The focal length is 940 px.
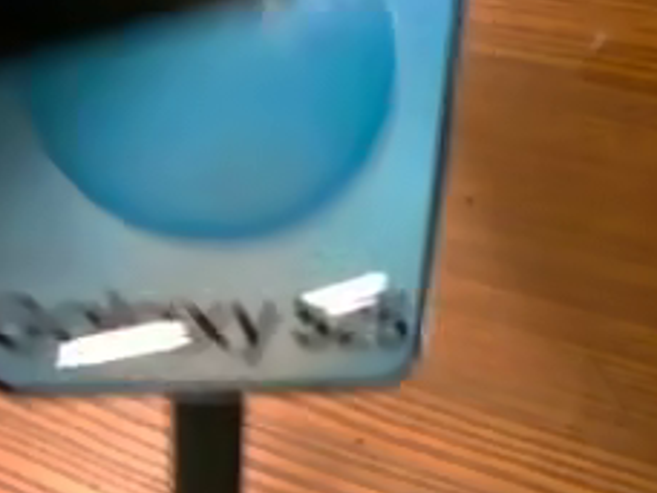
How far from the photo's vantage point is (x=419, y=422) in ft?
1.130

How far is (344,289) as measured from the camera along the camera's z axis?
14.9 centimetres

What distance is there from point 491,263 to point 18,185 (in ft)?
0.698

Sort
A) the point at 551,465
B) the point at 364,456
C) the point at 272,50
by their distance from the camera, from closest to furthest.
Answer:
the point at 272,50
the point at 551,465
the point at 364,456

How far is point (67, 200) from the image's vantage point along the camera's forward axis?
13.9 centimetres

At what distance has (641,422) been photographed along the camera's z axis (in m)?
0.308

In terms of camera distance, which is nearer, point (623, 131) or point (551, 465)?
point (623, 131)

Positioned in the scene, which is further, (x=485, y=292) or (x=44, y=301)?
(x=485, y=292)

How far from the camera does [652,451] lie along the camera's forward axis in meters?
0.307

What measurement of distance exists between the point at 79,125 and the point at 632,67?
0.213m

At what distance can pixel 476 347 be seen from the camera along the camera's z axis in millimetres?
331

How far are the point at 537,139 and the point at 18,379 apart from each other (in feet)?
0.693

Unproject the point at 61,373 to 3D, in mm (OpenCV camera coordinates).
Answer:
(-39, 19, 146)

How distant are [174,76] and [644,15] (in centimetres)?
20.7

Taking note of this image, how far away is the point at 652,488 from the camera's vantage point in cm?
30.8

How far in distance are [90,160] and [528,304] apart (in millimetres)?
212

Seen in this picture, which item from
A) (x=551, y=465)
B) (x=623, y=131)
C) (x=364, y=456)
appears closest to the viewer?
(x=623, y=131)

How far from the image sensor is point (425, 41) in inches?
5.35

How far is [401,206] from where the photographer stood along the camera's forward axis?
14.5cm

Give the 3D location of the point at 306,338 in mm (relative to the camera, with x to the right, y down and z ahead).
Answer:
(-3, 15, 151)

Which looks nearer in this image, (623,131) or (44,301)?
(44,301)

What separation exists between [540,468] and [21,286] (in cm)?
23.2

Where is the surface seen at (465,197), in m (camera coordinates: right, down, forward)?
(0.049, -0.017, 0.327)
